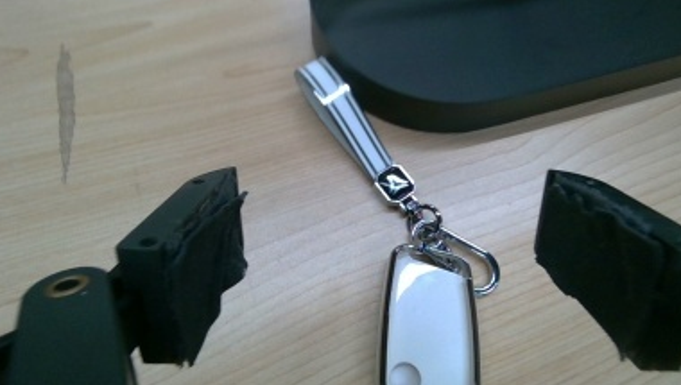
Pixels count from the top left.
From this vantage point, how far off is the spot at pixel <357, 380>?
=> 166 millimetres
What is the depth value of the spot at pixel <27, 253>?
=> 187 millimetres
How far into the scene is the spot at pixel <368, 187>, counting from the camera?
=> 200 millimetres
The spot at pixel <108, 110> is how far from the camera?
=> 217 millimetres
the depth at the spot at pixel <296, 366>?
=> 168 millimetres
